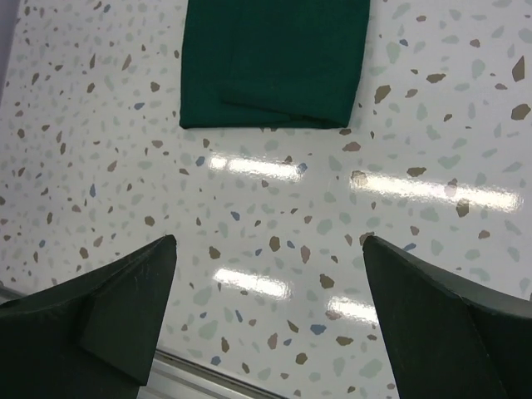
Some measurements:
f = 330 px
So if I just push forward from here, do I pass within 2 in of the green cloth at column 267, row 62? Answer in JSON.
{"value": false}
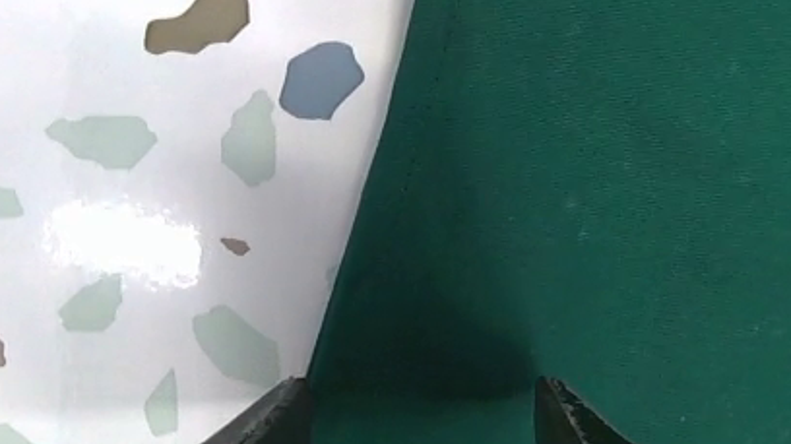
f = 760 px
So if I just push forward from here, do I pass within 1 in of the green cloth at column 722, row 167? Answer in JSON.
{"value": false}
